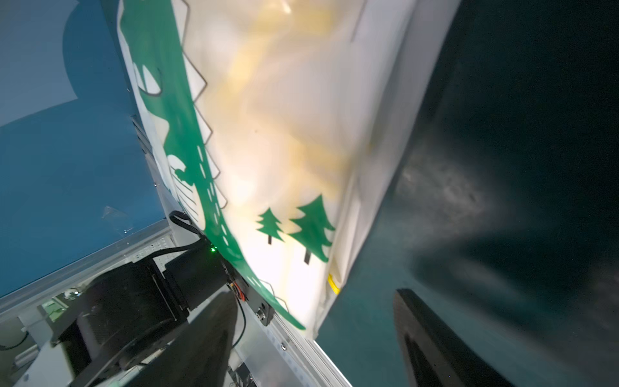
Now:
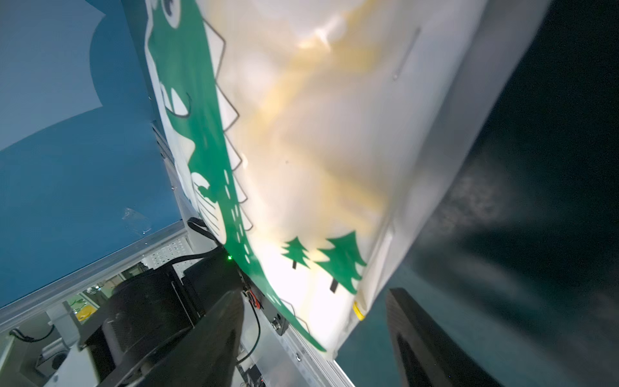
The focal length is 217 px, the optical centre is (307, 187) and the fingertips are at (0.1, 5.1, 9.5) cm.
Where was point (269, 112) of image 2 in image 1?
[236, 79]
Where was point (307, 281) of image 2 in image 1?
[283, 255]
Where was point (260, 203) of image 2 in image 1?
[232, 175]
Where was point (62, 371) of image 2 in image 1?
[32, 370]
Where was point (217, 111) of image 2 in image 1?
[185, 81]
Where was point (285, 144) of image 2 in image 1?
[254, 112]
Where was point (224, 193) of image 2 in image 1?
[200, 172]
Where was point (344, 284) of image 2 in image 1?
[316, 253]
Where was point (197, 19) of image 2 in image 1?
out of view
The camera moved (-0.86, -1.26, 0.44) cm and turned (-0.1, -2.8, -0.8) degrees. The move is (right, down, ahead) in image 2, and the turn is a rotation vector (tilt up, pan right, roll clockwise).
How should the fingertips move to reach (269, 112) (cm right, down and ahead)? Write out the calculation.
Same point in image 1: (236, 79)
Lens distortion: small
Without the rotation = (236, 79) rotated by (0.1, 2.8, 0.8) degrees = (249, 79)
Disparity in y = 79 − 112 = -33 px
Pixels from centre = 79 − 187 = -108 px
Depth = (focal length × move down − pixels from centre × move ahead) / disparity = (217 × (-1.26) − (-108) × 0.44) / (-33) = (-273.42 − (-47.52)) / (-33) = -225.9 / (-33) = 6.8 cm
Right of the camera ≈ -1.2 cm
Down from the camera ≈ -2.2 cm
From the fingertips = (right, down, depth) − fingertips = (-1.2, -2.2, 6.8) − (0.1, 5.1, 9.5) = (-1.3, -7.3, -2.7) cm
Between the fingers? no
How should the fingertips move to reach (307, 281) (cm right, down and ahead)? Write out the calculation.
Same point in image 1: (283, 255)
Lens distortion: small
Without the rotation = (283, 255) rotated by (0.1, 2.8, 0.8) degrees = (293, 254)
Disparity in y = 254 − 281 = -27 px
Pixels from centre = 254 − 187 = 67 px
Depth = (focal length × move down − pixels from centre × move ahead) / disparity = (217 × (-1.26) − 67 × 0.44) / (-27) = (-273.42 − 29.48) / (-27) = -302.9 / (-27) = 11.2 cm
Right of the camera ≈ 0.0 cm
Down from the camera ≈ 4.5 cm
From the fingertips = (right, down, depth) − fingertips = (0.0, 4.5, 11.2) − (0.1, 5.1, 9.5) = (-0.1, -0.6, 1.7) cm
Between the fingers? no
